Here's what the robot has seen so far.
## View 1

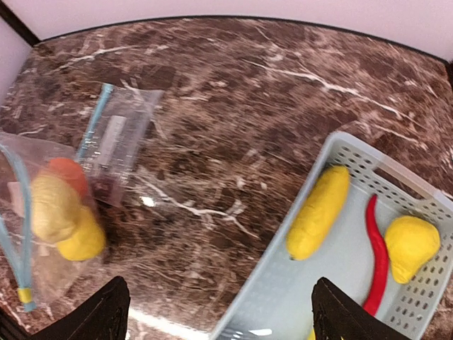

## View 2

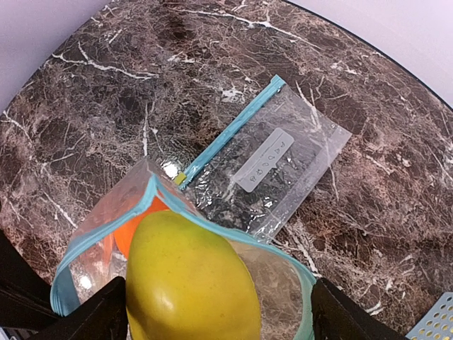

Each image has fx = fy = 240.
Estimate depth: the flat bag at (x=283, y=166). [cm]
27.9

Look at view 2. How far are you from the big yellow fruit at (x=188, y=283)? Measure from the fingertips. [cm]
2.4

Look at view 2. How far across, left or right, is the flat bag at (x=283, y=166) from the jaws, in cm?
7.3 right

